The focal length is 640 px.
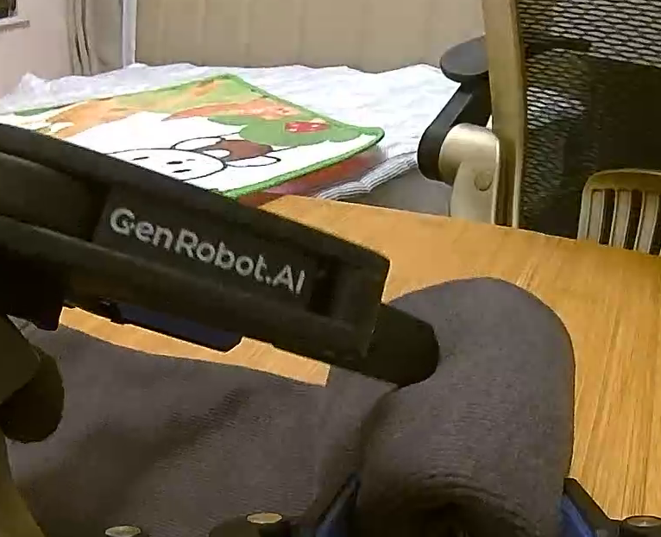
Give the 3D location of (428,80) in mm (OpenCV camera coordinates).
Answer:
(184, -376, 1239)

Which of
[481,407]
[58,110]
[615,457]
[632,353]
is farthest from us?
[58,110]

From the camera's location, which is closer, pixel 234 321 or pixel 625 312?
pixel 234 321

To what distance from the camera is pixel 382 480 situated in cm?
12.1

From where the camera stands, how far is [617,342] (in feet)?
1.043

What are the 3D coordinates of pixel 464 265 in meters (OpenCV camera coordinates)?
(0.087, -0.002, 0.412)

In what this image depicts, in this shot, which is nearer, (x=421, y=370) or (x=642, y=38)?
(x=421, y=370)

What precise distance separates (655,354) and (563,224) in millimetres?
255

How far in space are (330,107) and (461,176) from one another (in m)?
0.457

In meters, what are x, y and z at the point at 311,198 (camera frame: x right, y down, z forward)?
(-0.017, -0.059, 0.541)

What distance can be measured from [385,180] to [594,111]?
9.34 inches

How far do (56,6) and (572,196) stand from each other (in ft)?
8.636

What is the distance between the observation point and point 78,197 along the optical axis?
0.336ft

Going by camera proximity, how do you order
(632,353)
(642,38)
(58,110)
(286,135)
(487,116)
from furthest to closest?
(58,110) > (286,135) > (487,116) > (642,38) > (632,353)

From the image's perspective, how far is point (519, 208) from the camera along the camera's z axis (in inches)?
22.70

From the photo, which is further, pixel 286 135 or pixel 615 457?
pixel 286 135

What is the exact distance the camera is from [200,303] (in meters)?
0.108

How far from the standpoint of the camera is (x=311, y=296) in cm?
11.6

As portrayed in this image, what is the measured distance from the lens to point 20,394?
15.1 centimetres

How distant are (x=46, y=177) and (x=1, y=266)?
0.019 meters

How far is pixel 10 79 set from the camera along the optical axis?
2422 millimetres

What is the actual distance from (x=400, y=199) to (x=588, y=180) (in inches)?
8.78

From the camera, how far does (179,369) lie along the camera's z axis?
0.941ft
